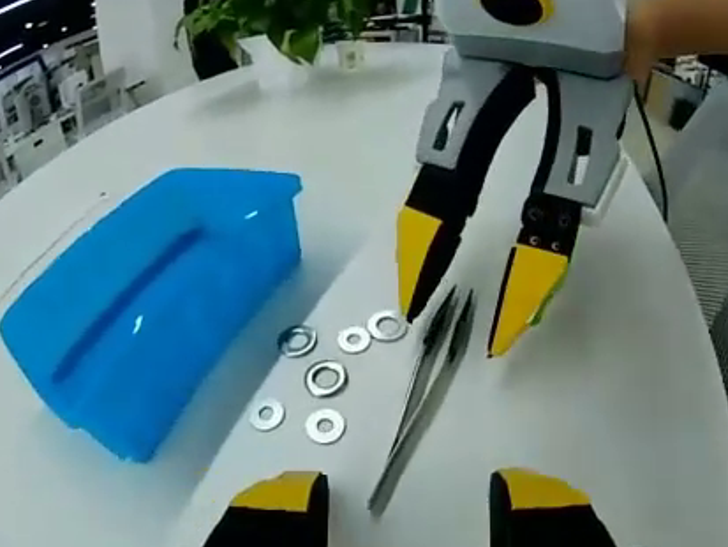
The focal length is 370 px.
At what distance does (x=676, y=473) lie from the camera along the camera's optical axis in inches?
3.86

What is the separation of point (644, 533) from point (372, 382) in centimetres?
13.4

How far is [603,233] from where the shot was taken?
0.772ft

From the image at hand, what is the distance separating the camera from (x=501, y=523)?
73 millimetres

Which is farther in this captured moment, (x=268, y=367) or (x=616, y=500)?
(x=268, y=367)

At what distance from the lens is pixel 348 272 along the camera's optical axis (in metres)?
0.216

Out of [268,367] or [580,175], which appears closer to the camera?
[580,175]

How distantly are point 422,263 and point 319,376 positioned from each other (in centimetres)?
6.7

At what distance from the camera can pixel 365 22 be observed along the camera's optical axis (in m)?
0.633

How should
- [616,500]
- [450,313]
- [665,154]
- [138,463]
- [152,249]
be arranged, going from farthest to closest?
[665,154]
[152,249]
[450,313]
[138,463]
[616,500]

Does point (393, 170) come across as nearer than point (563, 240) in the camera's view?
No

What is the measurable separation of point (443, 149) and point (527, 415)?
121 mm

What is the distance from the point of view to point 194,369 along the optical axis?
0.155 meters

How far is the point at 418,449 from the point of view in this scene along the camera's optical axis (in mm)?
130

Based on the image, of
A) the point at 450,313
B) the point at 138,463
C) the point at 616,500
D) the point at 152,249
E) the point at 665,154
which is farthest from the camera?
the point at 665,154

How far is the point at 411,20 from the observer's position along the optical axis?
1.666 meters

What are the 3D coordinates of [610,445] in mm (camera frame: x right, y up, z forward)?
(101, -70, 117)

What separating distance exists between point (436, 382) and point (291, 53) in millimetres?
637

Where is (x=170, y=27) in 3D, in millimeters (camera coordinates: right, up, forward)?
(-1562, 1934, 2138)

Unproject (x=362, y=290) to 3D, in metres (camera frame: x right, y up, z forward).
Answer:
(-0.001, -0.009, 0.204)

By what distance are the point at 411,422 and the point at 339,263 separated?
0.367ft

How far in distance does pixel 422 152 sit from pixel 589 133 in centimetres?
7.4

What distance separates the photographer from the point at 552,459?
0.118 meters
